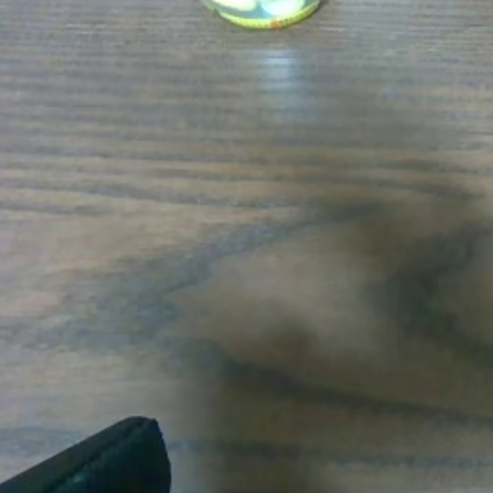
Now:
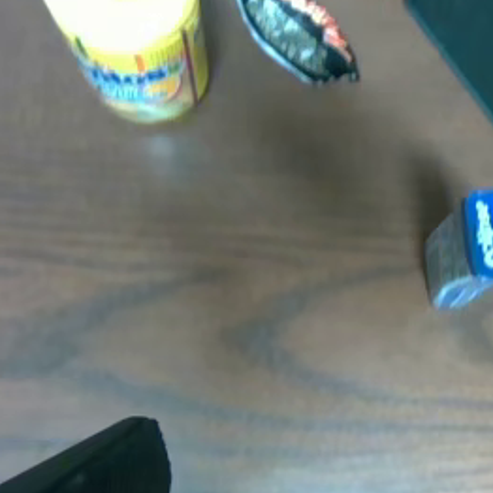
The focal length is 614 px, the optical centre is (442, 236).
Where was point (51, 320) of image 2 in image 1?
[141, 273]
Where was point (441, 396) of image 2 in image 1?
out of view
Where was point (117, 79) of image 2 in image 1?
out of view
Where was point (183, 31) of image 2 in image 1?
out of view
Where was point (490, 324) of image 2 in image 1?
out of view
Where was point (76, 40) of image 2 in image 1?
out of view
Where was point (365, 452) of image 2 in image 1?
out of view
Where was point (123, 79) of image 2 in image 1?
out of view
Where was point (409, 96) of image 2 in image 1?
out of view
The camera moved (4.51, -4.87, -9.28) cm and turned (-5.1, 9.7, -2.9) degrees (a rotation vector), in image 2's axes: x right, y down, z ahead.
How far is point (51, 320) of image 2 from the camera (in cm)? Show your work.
Same point in image 1: (141, 273)
Lens distortion: too large to triangulate
Depth ≈ 27.4 cm
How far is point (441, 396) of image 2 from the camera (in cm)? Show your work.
Same point in image 1: out of view, so can't triangulate
Depth ≈ 31.5 cm
